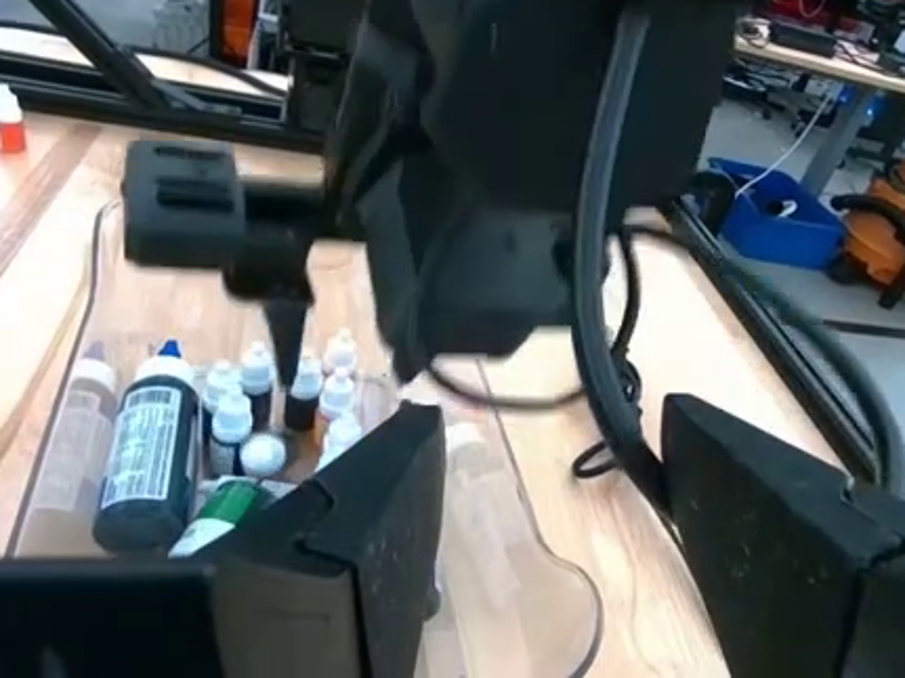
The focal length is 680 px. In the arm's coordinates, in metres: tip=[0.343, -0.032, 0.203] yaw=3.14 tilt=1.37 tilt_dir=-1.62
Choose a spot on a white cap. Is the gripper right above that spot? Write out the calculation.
White cap: pixel (265, 448)
Where the gripper would land: below the picture
Gap right in the picture: about -0.076 m
Gap up in the picture: about 0.145 m
Picture right, in the arm's axes = (cos(yaw), sin(yaw)) = (cos(3.14), sin(3.14)) = (-1.000, 0.002)
Picture up, in the arm's axes = (-sin(yaw), cos(yaw)) = (-0.002, -1.000)
Move = gap right * picture right + gap up * picture up = -0.076 * (-1.000, 0.002) + 0.145 * (-0.002, -1.000) = (0.076, -0.145) m
Goal = tip + move = (0.343, -0.032) + (0.076, -0.145) = (0.419, -0.177) m
Distance to move = sqrt(0.076^2 + (-0.145)^2) = 0.164 m
Lined up (within 0.02 m)? 0.164 >= 0.02, so no
